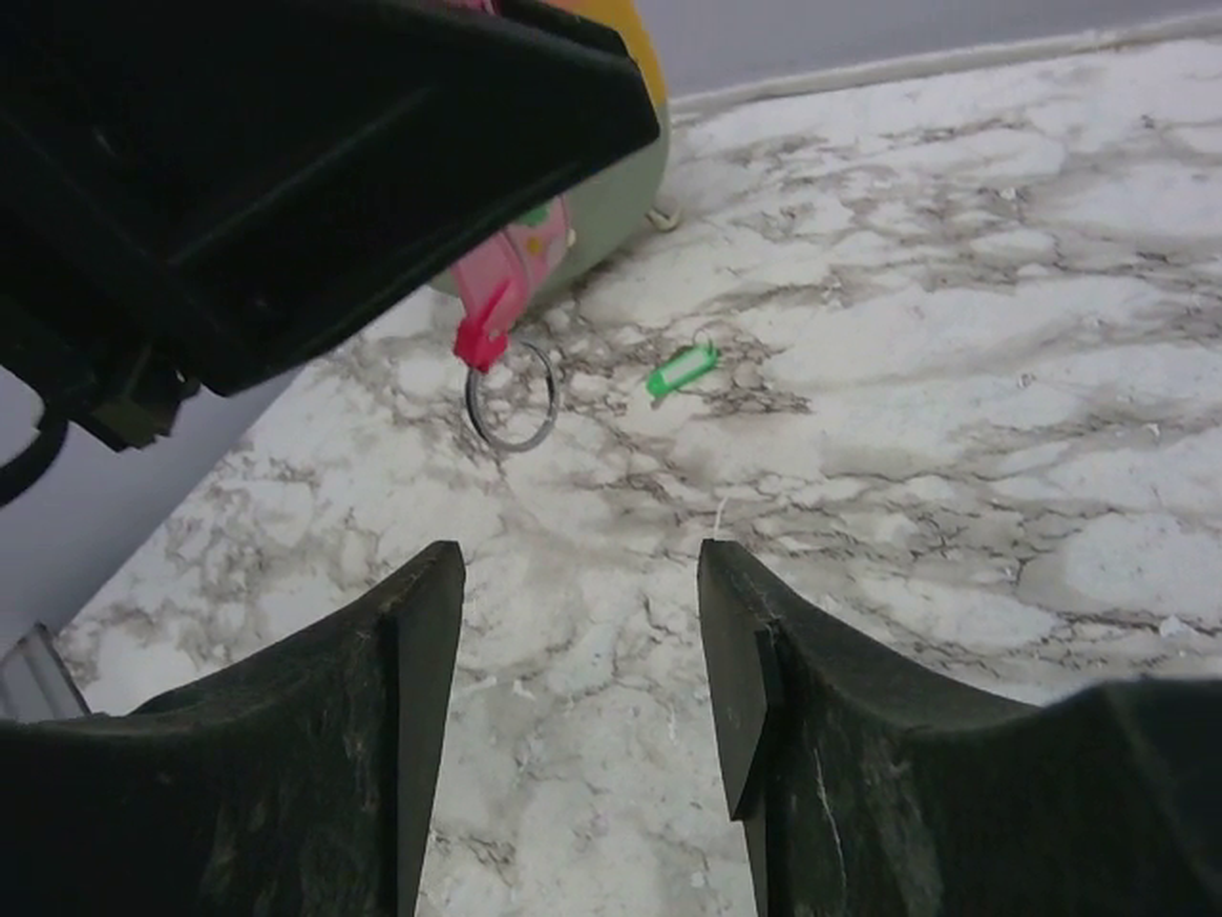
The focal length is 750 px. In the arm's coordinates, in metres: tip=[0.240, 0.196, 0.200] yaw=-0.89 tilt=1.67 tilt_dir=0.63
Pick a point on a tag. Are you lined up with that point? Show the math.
Tag: at (501, 291)
Going straight down, the gripper lands at: (830, 847)
Gap right in the image ~ 0.002 m
Gap up in the image ~ 0.039 m
Image right, in the arm's axes = (cos(yaw), sin(yaw)) = (cos(-0.89), sin(-0.89)) = (0.629, -0.777)
Image up, in the arm's axes = (-sin(yaw), cos(yaw)) = (0.777, 0.629)
Move = gap right * image right + gap up * image up = 0.002 * (0.629, -0.777) + 0.039 * (0.777, 0.629) = (0.032, 0.023) m
Target = tip + move = (0.240, 0.196) + (0.032, 0.023) = (0.272, 0.219) m
Length of the move = sqrt(0.032**2 + 0.023**2) = 0.039 m
Lined up (within 0.02 m)? 0.039 >= 0.02, so no
